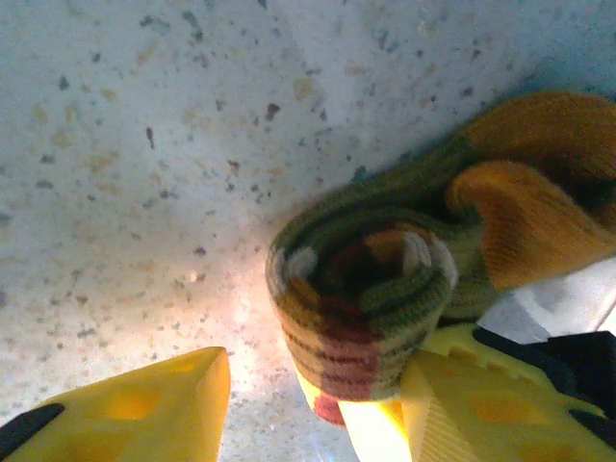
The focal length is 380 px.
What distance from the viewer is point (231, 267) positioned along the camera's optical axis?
3.61 inches

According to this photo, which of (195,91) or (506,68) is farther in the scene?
(506,68)

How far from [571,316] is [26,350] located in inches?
14.71

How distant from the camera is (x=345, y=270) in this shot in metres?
0.09

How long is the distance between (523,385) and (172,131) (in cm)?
7.8

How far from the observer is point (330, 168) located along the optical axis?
81 millimetres

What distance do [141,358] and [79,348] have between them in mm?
18

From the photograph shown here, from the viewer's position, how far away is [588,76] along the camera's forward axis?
3.64 inches

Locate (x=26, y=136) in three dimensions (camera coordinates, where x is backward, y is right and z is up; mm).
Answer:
(-53, -41, 14)

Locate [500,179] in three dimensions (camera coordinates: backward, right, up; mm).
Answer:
(-87, 45, 12)

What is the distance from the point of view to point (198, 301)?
0.317 feet

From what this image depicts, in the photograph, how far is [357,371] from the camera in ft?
0.27

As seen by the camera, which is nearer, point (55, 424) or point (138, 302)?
point (55, 424)

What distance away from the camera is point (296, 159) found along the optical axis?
0.08 metres

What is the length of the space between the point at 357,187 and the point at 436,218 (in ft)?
0.07

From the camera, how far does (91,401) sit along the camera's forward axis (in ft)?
0.21

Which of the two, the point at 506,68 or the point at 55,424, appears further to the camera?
the point at 506,68
